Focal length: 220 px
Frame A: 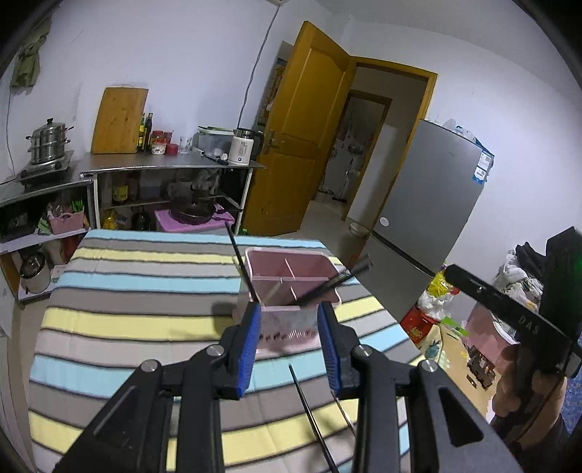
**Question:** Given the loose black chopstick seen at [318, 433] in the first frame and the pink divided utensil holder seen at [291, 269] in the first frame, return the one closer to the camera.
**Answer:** loose black chopstick

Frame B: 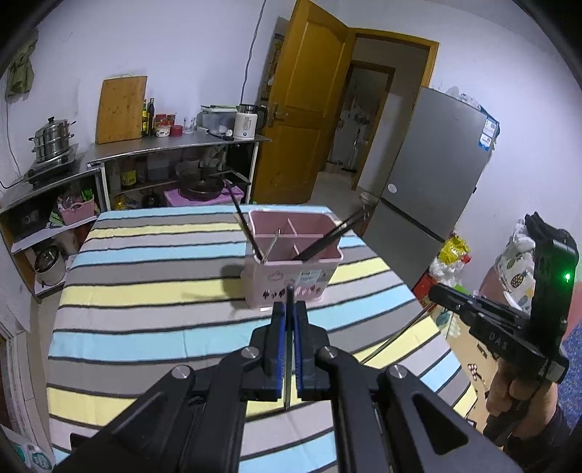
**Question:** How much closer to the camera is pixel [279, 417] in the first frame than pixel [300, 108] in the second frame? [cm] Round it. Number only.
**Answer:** 131

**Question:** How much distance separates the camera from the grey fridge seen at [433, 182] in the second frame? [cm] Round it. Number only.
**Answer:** 100

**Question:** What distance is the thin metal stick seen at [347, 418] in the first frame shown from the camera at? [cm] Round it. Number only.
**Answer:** 27

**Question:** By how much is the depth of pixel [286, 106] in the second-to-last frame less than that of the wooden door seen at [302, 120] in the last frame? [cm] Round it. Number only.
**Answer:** 24

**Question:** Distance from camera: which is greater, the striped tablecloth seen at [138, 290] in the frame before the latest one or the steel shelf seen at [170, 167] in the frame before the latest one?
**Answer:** steel shelf

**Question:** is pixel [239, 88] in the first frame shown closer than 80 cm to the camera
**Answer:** no

